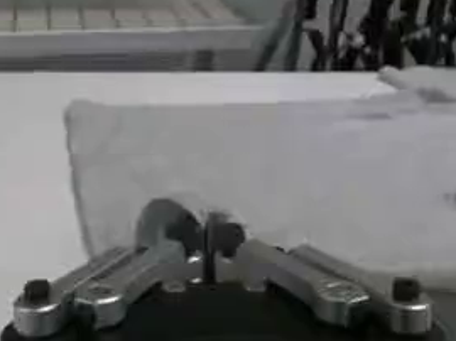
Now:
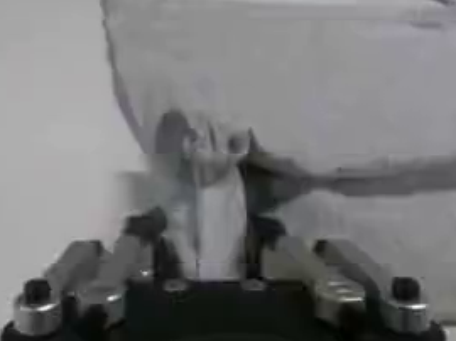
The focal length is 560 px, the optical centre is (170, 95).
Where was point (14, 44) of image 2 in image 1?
out of view
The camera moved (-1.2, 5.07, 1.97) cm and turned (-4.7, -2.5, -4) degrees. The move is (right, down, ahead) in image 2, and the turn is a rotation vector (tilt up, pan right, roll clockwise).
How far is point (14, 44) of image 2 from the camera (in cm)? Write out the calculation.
In image 1: out of view, so can't triangulate
Depth by eye ≈ 37.8 cm
